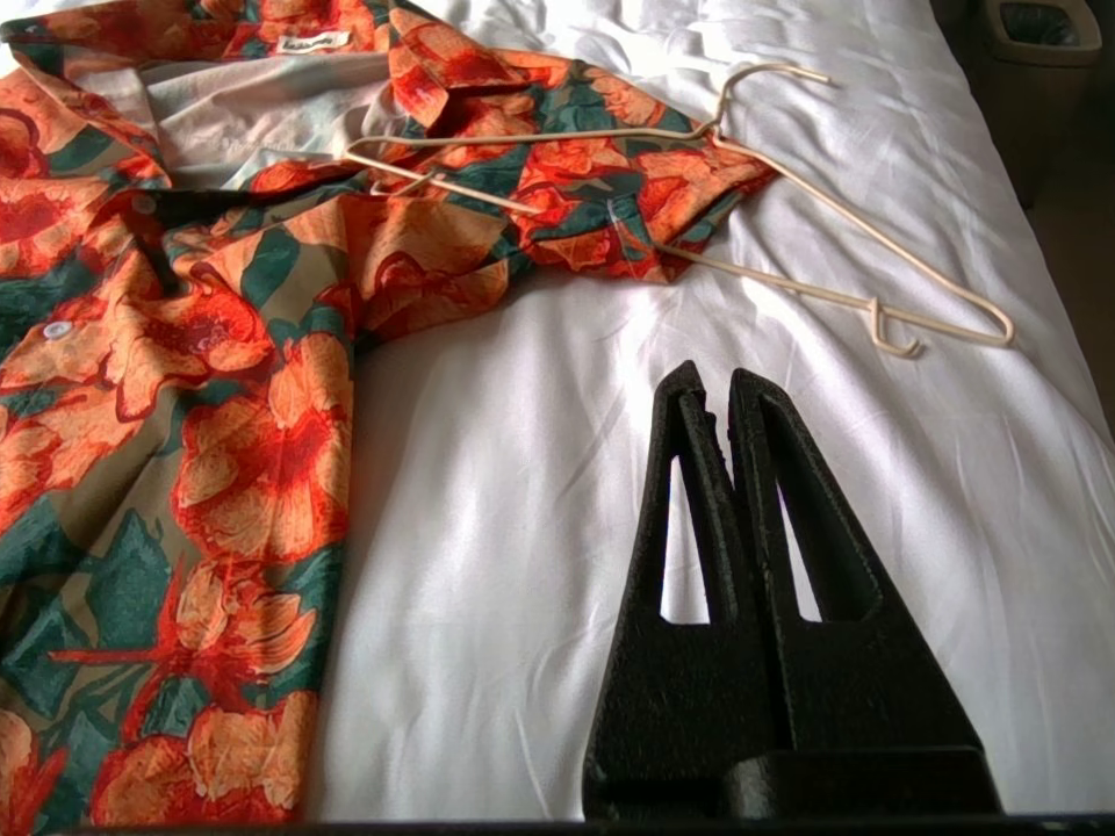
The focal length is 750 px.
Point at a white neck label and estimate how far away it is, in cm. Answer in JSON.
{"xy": [296, 44], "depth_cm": 57.3}
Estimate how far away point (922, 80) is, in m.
0.53
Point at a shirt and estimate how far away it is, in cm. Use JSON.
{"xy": [172, 262], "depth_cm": 40.0}
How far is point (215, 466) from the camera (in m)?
0.31
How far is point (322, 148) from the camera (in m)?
0.49
